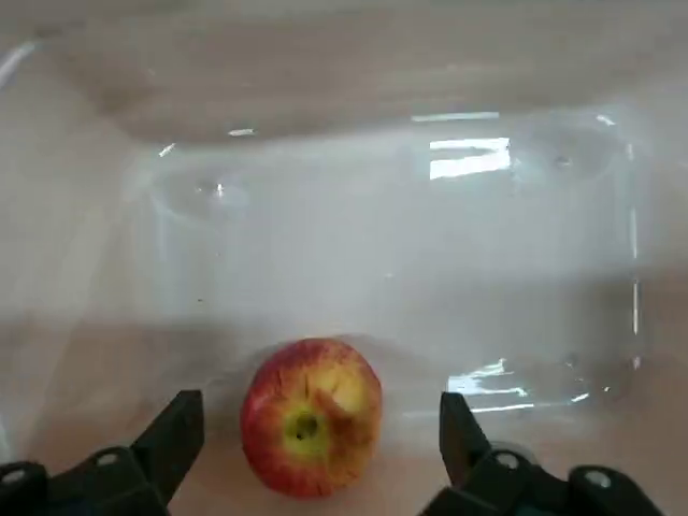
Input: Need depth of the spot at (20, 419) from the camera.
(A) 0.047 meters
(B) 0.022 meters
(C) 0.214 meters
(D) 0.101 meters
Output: (C) 0.214 meters
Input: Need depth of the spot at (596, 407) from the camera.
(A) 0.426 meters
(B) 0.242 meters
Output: (B) 0.242 meters
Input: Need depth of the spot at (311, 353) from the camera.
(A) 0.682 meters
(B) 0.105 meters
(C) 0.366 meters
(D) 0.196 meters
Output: (D) 0.196 meters
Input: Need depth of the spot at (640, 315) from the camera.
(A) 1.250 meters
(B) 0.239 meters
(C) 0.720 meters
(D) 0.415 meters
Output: (B) 0.239 meters
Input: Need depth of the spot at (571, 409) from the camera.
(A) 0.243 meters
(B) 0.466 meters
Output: (A) 0.243 meters
